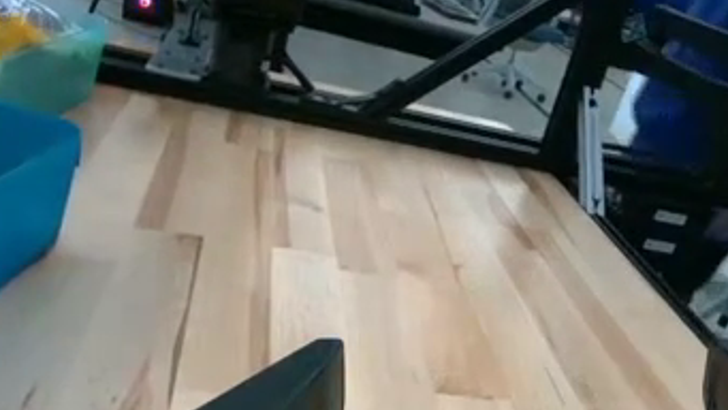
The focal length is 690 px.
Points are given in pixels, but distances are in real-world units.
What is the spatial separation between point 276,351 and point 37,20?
1.127ft

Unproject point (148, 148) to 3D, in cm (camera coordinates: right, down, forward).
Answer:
(-16.8, -4.4, 58.4)

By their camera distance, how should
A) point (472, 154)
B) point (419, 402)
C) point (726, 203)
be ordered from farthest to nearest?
point (726, 203)
point (472, 154)
point (419, 402)

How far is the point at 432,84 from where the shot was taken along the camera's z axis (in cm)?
73.3

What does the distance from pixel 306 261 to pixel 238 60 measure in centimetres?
31.8

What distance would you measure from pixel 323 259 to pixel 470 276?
108 millimetres

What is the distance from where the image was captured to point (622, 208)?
2.659ft

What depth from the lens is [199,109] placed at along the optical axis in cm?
69.8

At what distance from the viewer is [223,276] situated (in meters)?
0.429

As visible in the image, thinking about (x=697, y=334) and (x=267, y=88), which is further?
(x=267, y=88)

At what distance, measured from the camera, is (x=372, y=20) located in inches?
46.05

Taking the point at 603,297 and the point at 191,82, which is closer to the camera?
the point at 603,297

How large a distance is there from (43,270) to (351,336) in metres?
0.168

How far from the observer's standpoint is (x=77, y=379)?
32.4cm

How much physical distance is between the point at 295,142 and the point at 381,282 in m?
0.253

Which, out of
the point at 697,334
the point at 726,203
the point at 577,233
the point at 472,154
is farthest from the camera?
the point at 726,203

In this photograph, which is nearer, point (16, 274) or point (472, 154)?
point (16, 274)

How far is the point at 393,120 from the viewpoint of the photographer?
0.754 metres

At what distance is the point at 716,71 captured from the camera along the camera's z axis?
2.688 ft

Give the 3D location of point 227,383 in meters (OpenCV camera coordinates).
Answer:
(-0.064, 0.086, 0.341)

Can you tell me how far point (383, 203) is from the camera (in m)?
0.588

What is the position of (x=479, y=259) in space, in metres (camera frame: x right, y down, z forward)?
(0.091, 0.043, 0.532)

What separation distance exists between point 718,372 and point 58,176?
1.217 feet
